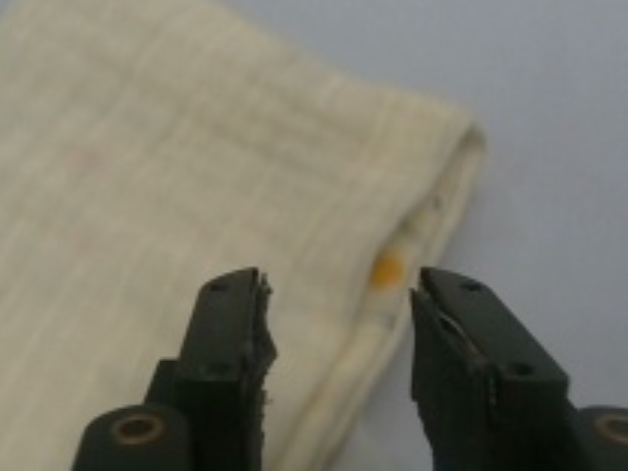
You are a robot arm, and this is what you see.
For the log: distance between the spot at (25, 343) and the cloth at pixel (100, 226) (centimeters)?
approximately 4 cm
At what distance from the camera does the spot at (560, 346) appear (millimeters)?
approximately 163 mm
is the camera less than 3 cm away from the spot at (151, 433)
no
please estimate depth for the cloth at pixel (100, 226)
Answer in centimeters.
approximately 18 cm
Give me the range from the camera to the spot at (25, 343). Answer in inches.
approximately 6 in
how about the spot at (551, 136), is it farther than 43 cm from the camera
no
